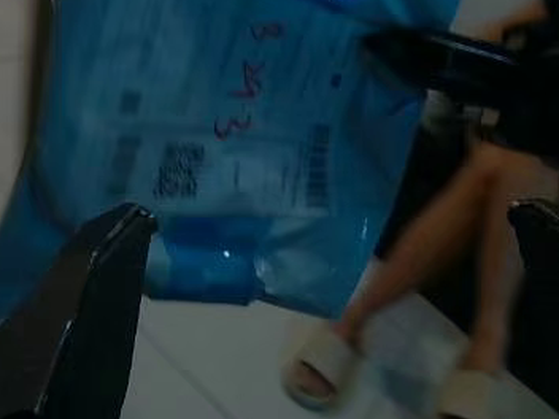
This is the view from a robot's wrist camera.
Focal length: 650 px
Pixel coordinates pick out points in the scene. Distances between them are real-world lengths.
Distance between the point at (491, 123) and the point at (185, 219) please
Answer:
0.160 metres
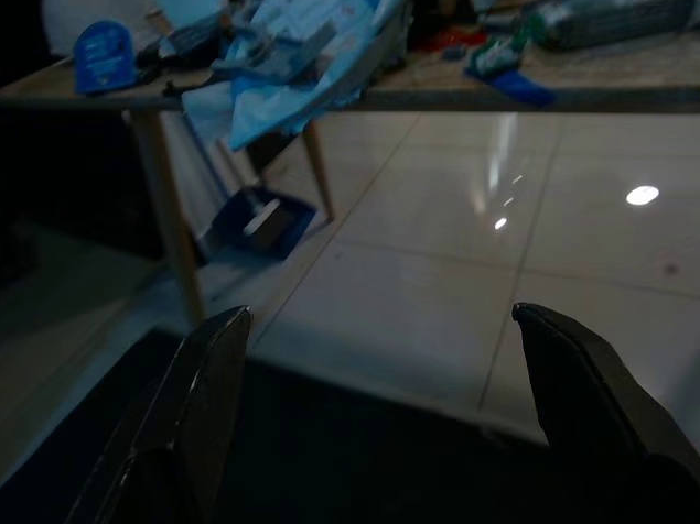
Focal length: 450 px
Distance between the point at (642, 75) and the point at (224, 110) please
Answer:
0.337 metres
